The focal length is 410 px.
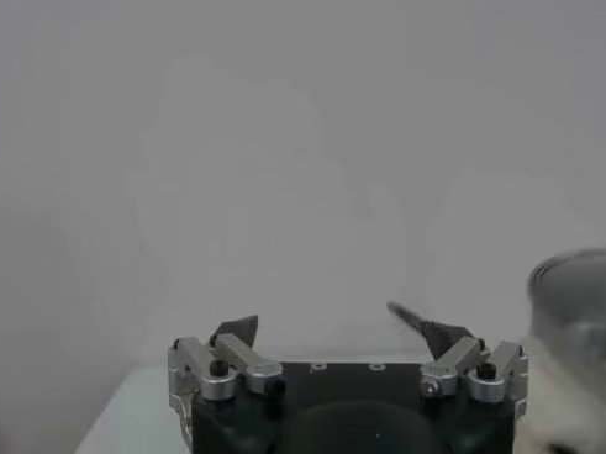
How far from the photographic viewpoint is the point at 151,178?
19.90 inches

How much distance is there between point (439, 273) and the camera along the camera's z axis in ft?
1.806

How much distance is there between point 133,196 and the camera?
51.0 centimetres

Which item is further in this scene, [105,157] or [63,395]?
[63,395]

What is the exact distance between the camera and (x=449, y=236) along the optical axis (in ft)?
1.758

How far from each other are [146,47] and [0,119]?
18.8cm

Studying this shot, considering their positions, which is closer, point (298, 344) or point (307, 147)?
point (307, 147)

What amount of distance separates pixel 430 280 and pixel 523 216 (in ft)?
0.493

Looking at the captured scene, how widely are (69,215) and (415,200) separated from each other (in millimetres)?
435

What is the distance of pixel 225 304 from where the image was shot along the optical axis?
550 millimetres

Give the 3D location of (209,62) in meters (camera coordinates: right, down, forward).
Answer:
(-0.108, -0.190, 0.475)

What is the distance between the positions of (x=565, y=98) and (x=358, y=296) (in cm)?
36.4

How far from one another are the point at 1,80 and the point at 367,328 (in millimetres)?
537

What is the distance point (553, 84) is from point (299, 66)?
31.3cm

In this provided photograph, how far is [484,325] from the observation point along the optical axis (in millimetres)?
575

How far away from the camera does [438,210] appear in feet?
1.725

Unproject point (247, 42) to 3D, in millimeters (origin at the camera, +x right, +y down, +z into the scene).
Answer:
(-63, -211, 471)

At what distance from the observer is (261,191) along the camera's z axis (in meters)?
0.515

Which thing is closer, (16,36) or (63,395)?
(16,36)

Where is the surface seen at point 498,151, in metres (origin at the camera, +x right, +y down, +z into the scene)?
(0.247, -0.096, 0.507)

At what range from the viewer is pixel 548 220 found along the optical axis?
0.535 metres
